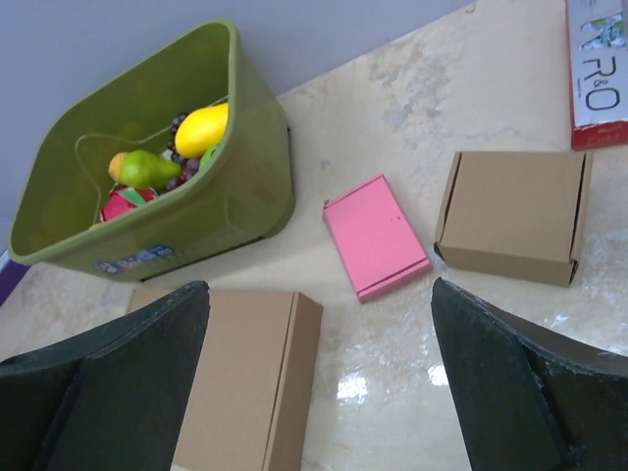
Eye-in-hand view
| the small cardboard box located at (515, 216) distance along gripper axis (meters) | 0.145 |
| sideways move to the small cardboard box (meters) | right by 0.167 |
